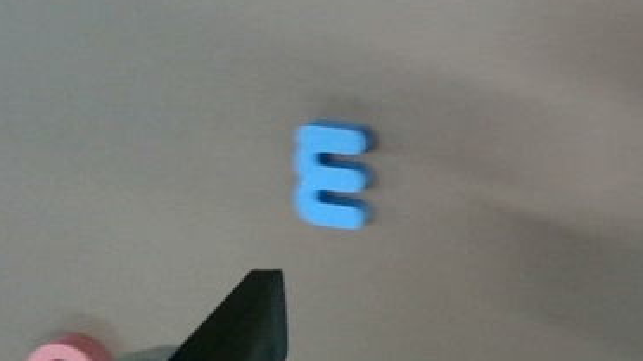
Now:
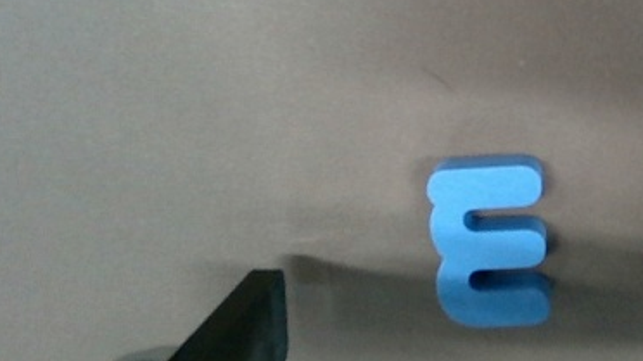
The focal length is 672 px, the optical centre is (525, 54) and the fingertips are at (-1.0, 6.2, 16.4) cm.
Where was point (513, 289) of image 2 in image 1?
[340, 204]
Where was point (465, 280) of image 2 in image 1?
[312, 195]
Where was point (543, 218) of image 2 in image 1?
[367, 163]
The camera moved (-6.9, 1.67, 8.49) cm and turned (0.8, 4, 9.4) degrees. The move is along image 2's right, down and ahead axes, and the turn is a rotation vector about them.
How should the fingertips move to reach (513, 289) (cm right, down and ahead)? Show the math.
In image 1: (340, 204)
Lens distortion: small
Corrected for the turn = (340, 204) rotated by (-0.8, -4, -9.4) degrees = (317, 250)
Parallax in x = 317 - 513 = -196 px
Pixels from centre = 317 - 525 = -208 px
Depth = (focal length * move right - pixels from centre * move ahead) / parallax = (672 * (-6.9) - (-208) * 8.49) / (-196) = (-4636.8 - (-1765.92)) / (-196) = -2870.88 / (-196) = 14.6 cm
Right of the camera = (x - centre x) * depth / focal length = (513 - 525) * 14.6 / 672 = -0.3 cm
Down from the camera = (y - centre y) * depth / focal length = (289 - 54) * 14.6 / 672 = 5.1 cm
Offset = (right, down, depth) - fingertips = (-0.3, 5.1, 14.6) - (-1.0, 6.2, 16.4) = (0.7, -1.1, -1.8) cm
Between the fingers? maybe
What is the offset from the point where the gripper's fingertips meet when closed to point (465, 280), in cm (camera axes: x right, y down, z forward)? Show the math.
In image 1: (312, 195)
Lens distortion: small
Corrected for the turn = (312, 195) rotated by (-0.8, -4, -9.4) degrees = (286, 246)
Parallax in x = 286 - 465 = -179 px
Pixels from centre = 286 - 525 = -239 px
Depth = (focal length * move right - pixels from centre * move ahead) / parallax = (672 * (-6.9) - (-239) * 8.49) / (-179) = (-4636.8 - (-2029.11)) / (-179) = -2607.69 / (-179) = 14.6 cm
Right of the camera = (x - centre x) * depth / focal length = (465 - 525) * 14.6 / 672 = -1.3 cm
Down from the camera = (y - centre y) * depth / focal length = (280 - 54) * 14.6 / 672 = 4.9 cm
Offset = (right, down, depth) - fingertips = (-1.3, 4.9, 14.6) - (-1.0, 6.2, 16.4) = (-0.3, -1.3, -1.8) cm
Between the fingers? maybe
